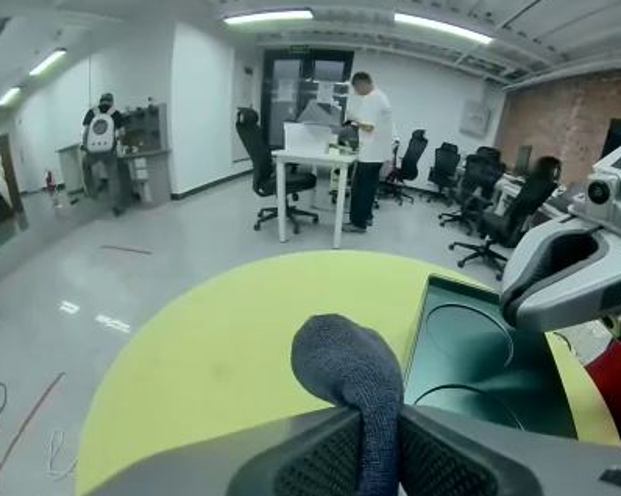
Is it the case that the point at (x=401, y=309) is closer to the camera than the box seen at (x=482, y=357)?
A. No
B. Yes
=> A.
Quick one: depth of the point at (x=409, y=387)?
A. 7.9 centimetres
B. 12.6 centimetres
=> B.
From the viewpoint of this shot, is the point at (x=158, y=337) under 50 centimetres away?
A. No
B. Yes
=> B.
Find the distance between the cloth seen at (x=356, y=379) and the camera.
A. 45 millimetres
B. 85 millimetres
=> B.
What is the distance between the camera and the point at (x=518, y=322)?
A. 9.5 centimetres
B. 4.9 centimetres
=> A.
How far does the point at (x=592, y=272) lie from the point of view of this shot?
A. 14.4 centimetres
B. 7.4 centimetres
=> B.
